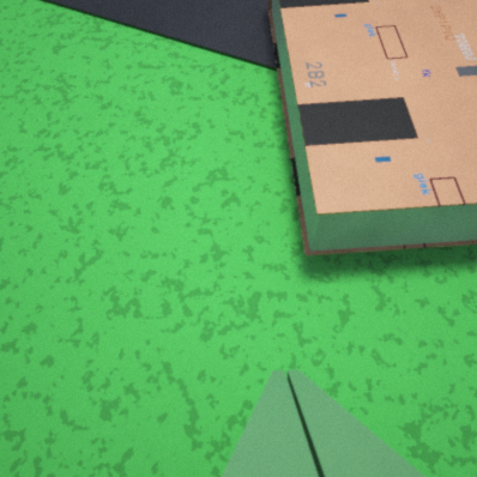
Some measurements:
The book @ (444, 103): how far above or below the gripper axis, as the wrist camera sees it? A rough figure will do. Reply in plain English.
The book @ (444, 103) is 9 cm up.
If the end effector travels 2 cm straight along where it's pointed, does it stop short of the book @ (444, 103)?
yes
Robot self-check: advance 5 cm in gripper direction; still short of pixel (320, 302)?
no
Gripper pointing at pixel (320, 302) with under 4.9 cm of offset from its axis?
yes
